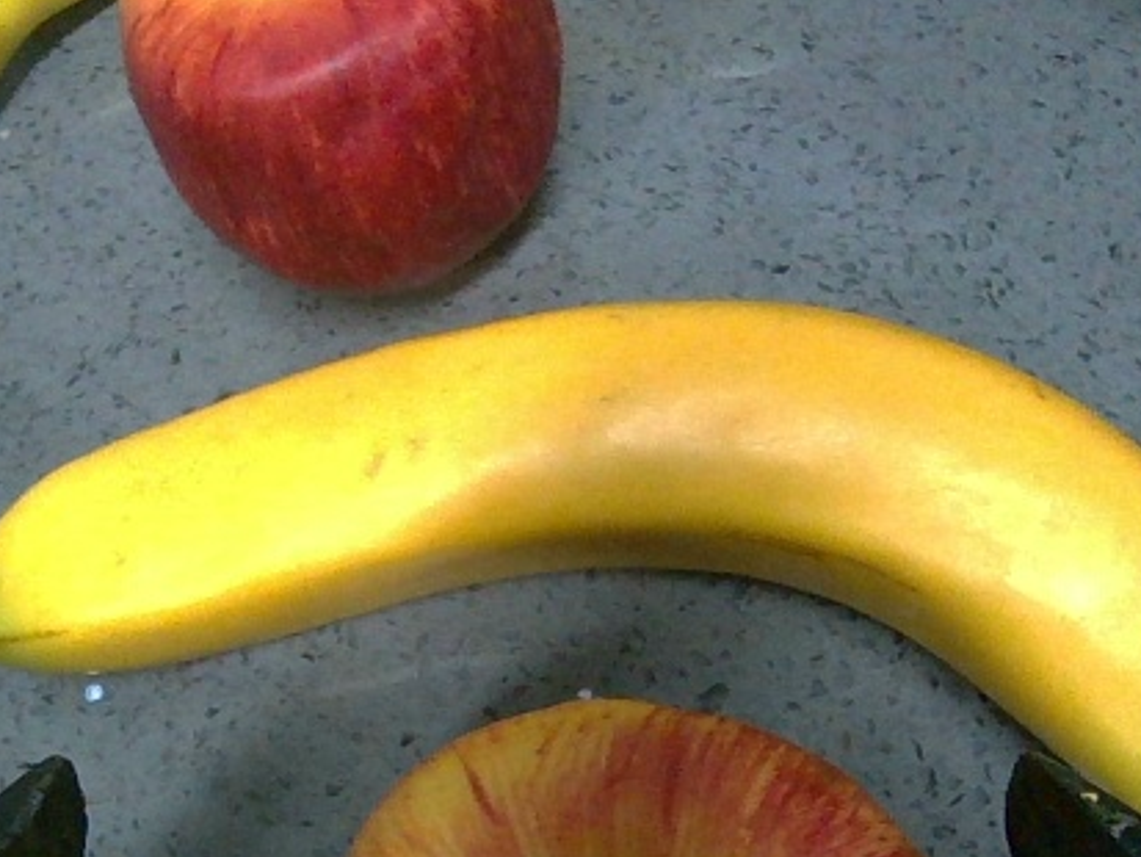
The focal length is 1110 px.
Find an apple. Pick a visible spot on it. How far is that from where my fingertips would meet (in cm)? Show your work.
Where the fingertips would meet: pixel (521, 776), depth ≈ 10.2 cm
Apple: pixel (343, 31), depth ≈ 14.9 cm
Ahead = object depth - fingertip depth = 14.9 - 10.2 = 4.7 cm
Right of the fingertips ≈ -2.0 cm
Down from the fingertips ≈ -9.1 cm
Total distance = √(ahead² + right² + down²) = √(4.7² + (-2.0)² + (-9.1)²) = 10.4 cm
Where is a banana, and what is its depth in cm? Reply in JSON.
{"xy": [857, 460], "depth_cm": 14.1}
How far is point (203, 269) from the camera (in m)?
0.216
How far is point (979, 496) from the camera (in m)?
0.137
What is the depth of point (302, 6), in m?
0.151
